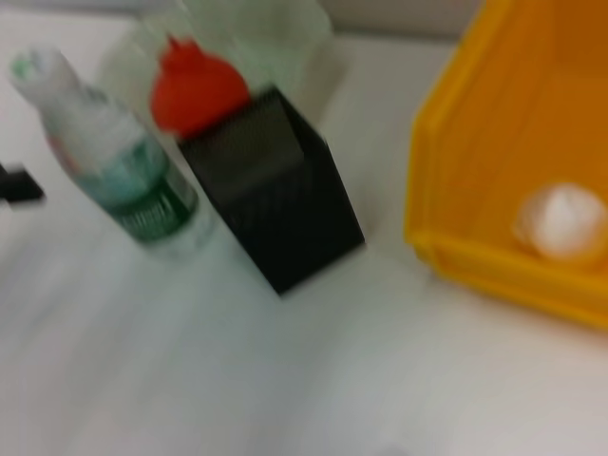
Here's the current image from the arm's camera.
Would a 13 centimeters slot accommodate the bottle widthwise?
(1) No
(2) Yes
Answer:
(2)
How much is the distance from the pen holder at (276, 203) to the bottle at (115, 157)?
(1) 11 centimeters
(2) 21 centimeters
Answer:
(1)
